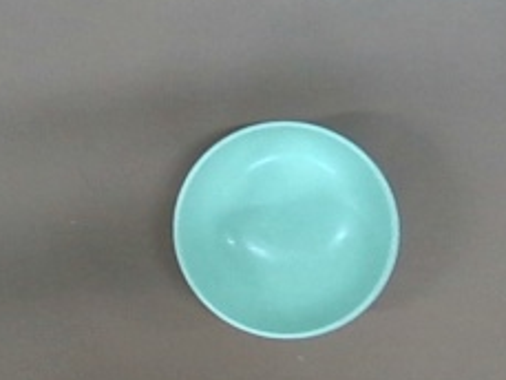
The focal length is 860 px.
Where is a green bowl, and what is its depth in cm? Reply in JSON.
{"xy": [283, 233], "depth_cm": 55.6}
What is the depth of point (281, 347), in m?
0.58
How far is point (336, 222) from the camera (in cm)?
55.3
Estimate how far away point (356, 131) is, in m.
0.55
